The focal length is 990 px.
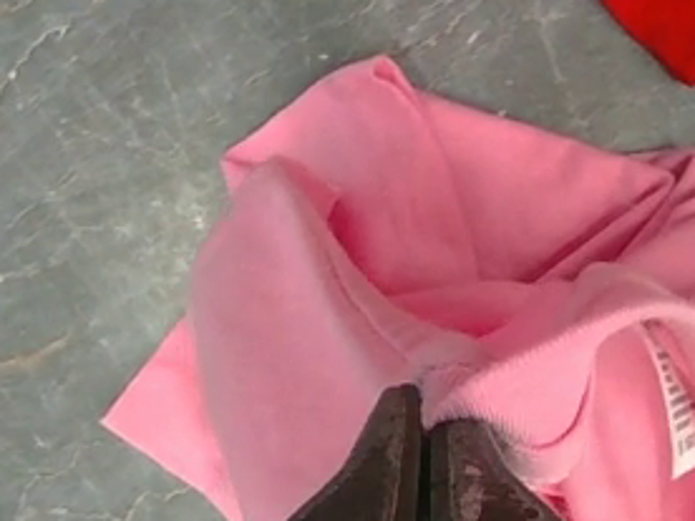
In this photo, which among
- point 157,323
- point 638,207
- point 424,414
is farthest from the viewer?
point 157,323

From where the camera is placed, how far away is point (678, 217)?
308mm

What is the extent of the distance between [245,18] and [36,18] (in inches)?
2.72

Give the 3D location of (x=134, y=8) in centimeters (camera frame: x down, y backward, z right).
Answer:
(-8.3, -33.5, -7.0)

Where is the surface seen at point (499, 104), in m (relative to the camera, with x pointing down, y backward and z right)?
(-0.053, -0.333, 0.052)

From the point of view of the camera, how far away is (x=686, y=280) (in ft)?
0.960

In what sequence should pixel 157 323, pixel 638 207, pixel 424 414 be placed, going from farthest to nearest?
pixel 157 323
pixel 638 207
pixel 424 414

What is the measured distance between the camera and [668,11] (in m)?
0.321

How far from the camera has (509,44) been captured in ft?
1.082

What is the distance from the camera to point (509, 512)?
0.093 meters

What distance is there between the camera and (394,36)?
1.087ft

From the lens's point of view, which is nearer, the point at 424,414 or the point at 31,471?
the point at 424,414

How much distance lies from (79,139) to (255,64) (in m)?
0.065

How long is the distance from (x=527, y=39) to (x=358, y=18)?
0.187 feet

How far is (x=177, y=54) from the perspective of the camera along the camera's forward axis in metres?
0.336

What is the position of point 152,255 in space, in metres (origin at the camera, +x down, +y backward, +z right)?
(-0.002, -0.347, -0.066)

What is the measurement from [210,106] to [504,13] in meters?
0.104

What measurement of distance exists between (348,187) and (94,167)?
0.089m

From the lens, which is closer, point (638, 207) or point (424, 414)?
point (424, 414)

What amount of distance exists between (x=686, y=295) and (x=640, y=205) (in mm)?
38

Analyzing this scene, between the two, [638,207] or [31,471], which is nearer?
[638,207]

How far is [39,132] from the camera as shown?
0.343m

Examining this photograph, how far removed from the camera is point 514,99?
33.2 cm
